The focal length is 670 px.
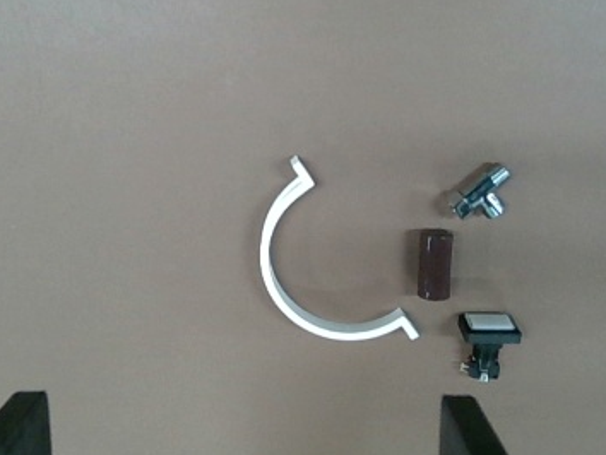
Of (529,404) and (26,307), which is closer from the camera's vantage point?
(26,307)

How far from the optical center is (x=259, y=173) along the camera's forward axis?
598 mm

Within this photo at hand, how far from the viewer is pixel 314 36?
568 mm

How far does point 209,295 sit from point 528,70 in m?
0.353

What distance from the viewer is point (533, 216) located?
61.7 cm

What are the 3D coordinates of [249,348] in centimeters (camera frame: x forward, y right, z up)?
(64.1, -5.2, -11.4)

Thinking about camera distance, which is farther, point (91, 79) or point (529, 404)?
point (529, 404)

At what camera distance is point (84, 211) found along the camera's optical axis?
0.602 meters

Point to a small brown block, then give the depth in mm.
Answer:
(432, 264), 599 mm

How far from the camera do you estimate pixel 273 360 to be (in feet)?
2.116

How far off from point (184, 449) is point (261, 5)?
431 millimetres

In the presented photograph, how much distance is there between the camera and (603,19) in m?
0.572

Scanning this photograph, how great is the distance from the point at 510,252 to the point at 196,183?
11.73 inches

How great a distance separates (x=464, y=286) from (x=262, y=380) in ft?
0.697

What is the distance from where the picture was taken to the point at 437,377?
65.5 cm

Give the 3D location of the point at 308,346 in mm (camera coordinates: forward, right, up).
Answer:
(642, 5, -113)

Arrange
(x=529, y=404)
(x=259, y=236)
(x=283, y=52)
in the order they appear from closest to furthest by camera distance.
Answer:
(x=283, y=52)
(x=259, y=236)
(x=529, y=404)

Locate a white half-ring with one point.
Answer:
[288, 307]

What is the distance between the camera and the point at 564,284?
63.5cm
